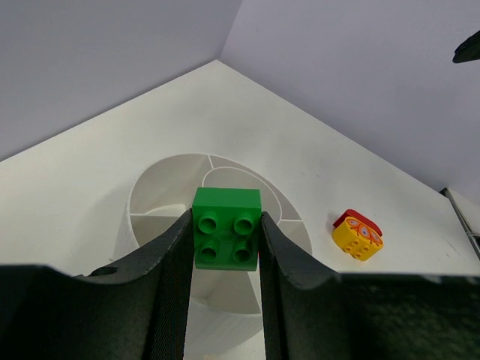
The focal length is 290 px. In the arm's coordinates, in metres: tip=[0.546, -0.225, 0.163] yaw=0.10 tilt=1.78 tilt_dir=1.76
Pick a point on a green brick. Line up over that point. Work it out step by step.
Green brick: at (226, 228)
Going straight down, the gripper lands at: (227, 216)
Offset right in the image ≈ -0.002 m
Offset up in the image ≈ -0.014 m
Image right, in the arm's axes = (cos(yaw), sin(yaw)) = (cos(0.10), sin(0.10)) = (0.995, 0.100)
Image up, in the arm's axes = (-sin(yaw), cos(yaw)) = (-0.100, 0.995)
Move = offset right × image right + offset up × image up = -0.002 × (0.995, 0.100) + (-0.014) × (-0.100, 0.995) = (-0.001, -0.014) m
Goal = tip + move = (0.546, -0.225) + (-0.001, -0.014) = (0.545, -0.239) m
Distance to move = √((-0.001)² + (-0.014)²) = 0.014 m
Lined up before moving (within 0.02 m)? 0.014 < 0.02, so yes
